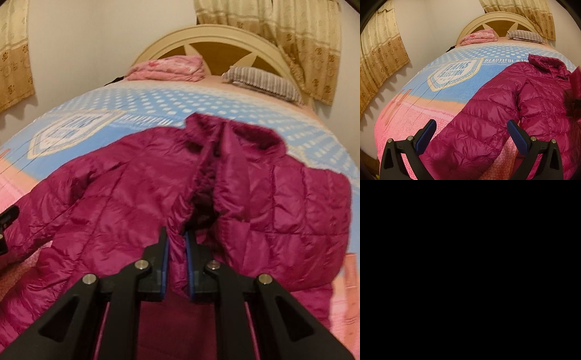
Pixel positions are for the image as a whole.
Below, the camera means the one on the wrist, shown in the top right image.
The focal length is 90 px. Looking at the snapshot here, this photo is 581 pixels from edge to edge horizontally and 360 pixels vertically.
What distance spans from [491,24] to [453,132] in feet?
5.563

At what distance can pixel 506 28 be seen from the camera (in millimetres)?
1065

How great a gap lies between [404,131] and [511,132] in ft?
1.017

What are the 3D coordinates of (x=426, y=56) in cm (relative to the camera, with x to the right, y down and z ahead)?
(-93.5, -81.3, 147.6)

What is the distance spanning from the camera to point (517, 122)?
0.537 ft

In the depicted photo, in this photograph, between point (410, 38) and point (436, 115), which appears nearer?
point (436, 115)

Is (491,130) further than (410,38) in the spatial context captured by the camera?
No

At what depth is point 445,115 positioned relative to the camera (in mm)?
233

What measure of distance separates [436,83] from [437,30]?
1.932m

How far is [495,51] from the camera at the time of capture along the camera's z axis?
1.948 ft

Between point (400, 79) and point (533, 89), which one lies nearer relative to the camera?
point (533, 89)

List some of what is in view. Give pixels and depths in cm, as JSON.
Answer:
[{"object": "pink blanket", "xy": [479, 36], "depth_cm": 100.6}, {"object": "pillow", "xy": [525, 36], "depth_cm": 82.6}, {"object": "bed", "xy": [449, 89], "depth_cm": 32.9}]

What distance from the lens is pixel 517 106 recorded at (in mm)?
186

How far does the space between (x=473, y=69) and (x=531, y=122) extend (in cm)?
34.9

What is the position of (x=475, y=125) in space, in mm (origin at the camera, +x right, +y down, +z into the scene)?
(9, 65, 174)

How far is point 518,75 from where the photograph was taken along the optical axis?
0.812 ft

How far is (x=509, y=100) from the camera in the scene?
0.183 metres

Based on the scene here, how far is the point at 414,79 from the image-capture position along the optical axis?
21.89 inches
